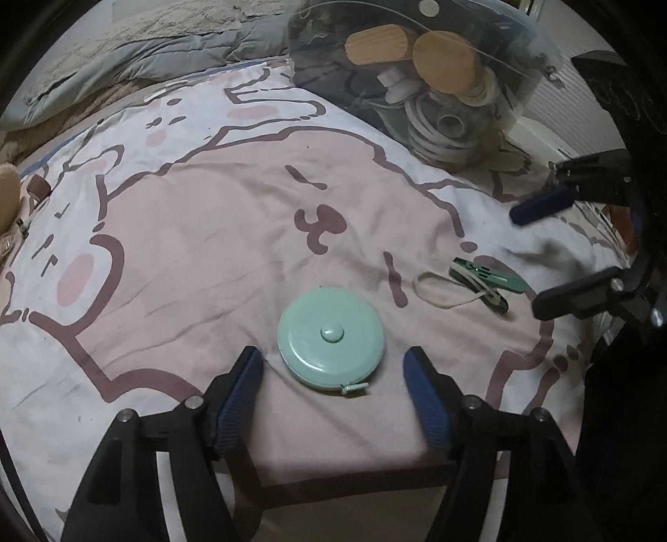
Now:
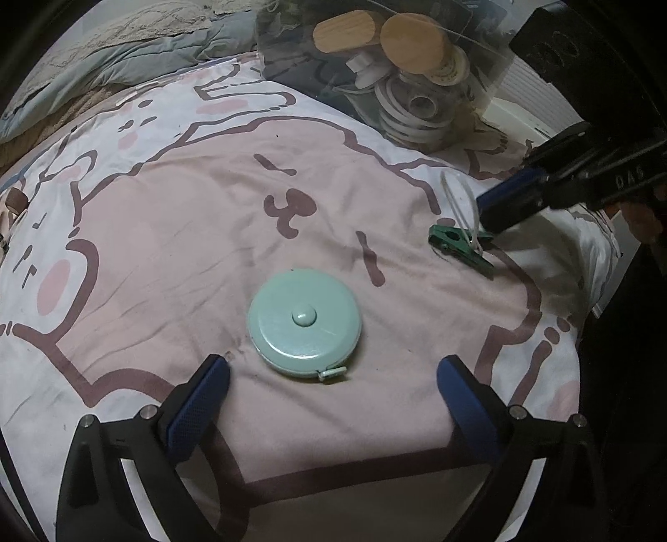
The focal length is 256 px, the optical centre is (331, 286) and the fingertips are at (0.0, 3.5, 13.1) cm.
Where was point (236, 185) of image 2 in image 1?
[268, 197]
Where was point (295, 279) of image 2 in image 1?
[325, 297]
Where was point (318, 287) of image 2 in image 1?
[346, 306]
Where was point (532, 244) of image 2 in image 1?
[549, 271]
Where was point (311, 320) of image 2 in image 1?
[338, 337]
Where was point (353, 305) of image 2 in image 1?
[378, 326]
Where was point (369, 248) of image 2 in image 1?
[395, 270]
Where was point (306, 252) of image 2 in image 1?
[335, 270]
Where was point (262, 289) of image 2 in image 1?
[293, 303]
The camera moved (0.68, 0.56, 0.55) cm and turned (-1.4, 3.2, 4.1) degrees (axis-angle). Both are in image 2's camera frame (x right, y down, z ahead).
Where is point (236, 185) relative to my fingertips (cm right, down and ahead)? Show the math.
Same point in image 1: (268, 197)
Lens distortion: too large to triangulate
Depth: about 15.6 cm
Right of the camera: about -6.4 cm
Down from the camera: about -6.8 cm
From the fingertips = (right, down, depth) - fingertips = (-6.4, -6.8, 15.6) - (0.0, 3.5, 13.1) = (-6.4, -10.3, 2.5) cm
Would the fingertips close on that exact spot? no
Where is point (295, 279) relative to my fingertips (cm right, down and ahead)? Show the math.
Same point in image 1: (325, 297)
Lens distortion: small
Without the rotation = (325, 297) rotated by (1.4, -3.2, -4.1) degrees = (311, 292)
Shift in x = 311 - 295 = 16 px
Pixels from centre = 311 - 331 = -20 px
Depth = (focal length * move right - pixels from centre * move ahead) / shift = (256 * 0.68 - (-20) * 0.55) / 16 = (174.08 - (-11)) / 16 = 185.08 / 16 = 11.6 cm
Right of the camera = (x - centre x) * depth / focal length = (295 - 331) * 11.6 / 256 = -1.6 cm
Down from the camera = (y - centre y) * depth / focal length = (279 - 286) * 11.6 / 256 = -0.3 cm
From the fingertips = (right, down, depth) - fingertips = (-1.6, -0.3, 11.6) - (0.0, 3.5, 13.1) = (-1.6, -3.8, -1.5) cm
Would the fingertips close on that exact spot? no
